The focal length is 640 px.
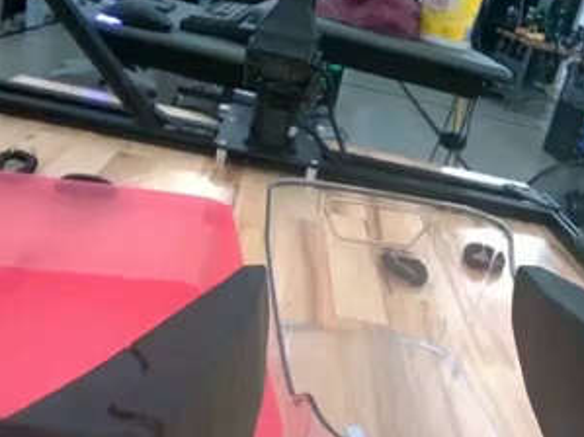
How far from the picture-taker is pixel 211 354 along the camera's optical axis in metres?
0.074

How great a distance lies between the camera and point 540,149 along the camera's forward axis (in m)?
4.367

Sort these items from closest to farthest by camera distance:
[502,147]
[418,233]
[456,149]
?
[418,233] < [456,149] < [502,147]

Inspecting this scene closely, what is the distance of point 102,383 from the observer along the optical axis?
6.8 centimetres

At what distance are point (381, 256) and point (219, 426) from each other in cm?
53.5

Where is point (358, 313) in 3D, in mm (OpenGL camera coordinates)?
(53, -73, -497)

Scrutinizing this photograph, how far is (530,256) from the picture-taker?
0.678 metres

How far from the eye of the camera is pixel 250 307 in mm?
90

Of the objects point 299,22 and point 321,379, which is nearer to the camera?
point 321,379

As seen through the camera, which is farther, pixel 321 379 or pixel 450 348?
pixel 450 348

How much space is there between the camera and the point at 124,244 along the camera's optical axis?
46.0 centimetres

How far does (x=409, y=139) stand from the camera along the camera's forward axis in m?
2.922

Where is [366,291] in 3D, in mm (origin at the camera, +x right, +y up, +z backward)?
(63, -61, -533)

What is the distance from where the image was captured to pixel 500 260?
650mm

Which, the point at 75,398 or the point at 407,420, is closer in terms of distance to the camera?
the point at 75,398

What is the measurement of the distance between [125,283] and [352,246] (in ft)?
0.755

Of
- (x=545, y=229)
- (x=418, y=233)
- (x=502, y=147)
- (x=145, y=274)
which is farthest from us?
(x=502, y=147)

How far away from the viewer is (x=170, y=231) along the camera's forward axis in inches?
18.14

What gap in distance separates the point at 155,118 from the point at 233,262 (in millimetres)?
382

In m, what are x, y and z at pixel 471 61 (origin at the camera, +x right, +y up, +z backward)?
(0.317, 0.276, -1.080)

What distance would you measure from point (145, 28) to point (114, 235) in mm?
653

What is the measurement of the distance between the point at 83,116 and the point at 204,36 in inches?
13.26

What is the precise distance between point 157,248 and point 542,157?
4169 mm
